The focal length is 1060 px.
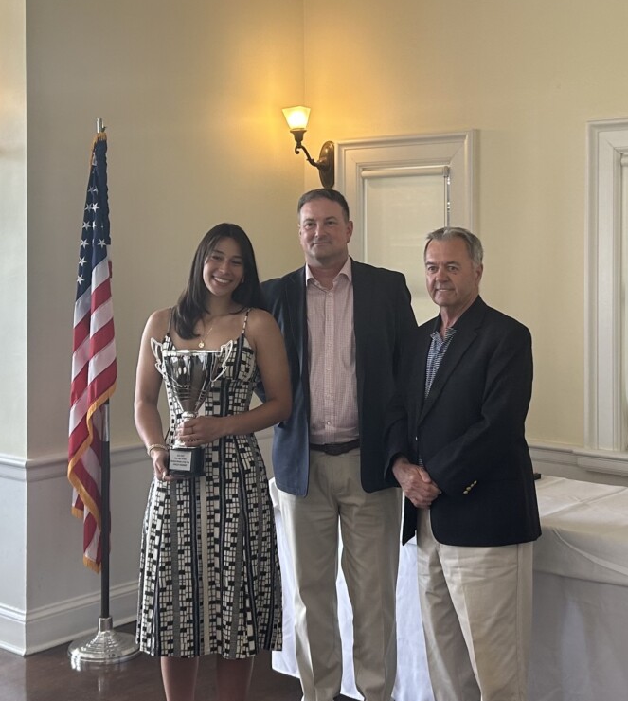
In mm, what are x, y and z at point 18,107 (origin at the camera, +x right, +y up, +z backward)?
(-1326, 1091, -4748)

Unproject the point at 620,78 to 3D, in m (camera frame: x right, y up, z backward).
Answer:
(1.41, 1.25, -4.82)

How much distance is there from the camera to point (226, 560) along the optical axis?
3388mm

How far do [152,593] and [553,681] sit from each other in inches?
52.7

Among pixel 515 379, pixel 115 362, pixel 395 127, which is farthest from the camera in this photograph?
pixel 395 127

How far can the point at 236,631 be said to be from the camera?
3.40 meters

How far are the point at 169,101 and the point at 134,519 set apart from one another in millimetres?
2089

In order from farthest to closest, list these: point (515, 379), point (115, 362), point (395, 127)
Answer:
point (395, 127) → point (115, 362) → point (515, 379)

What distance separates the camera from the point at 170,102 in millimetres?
5309

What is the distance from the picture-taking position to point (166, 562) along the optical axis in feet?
11.1

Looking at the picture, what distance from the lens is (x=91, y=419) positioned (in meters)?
4.70

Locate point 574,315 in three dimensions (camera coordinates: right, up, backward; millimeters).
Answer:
(1245, 165, -5043)

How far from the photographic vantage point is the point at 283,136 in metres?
5.93

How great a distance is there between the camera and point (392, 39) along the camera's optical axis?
5590 millimetres

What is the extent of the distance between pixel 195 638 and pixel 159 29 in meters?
3.13

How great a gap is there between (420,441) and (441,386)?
0.67 feet

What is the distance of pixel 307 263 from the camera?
3.77 metres

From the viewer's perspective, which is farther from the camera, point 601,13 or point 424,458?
point 601,13

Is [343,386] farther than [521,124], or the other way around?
[521,124]

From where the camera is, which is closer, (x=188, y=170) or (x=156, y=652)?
(x=156, y=652)

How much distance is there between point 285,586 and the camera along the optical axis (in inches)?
166

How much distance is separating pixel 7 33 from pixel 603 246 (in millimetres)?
2900

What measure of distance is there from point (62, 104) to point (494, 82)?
2098 mm
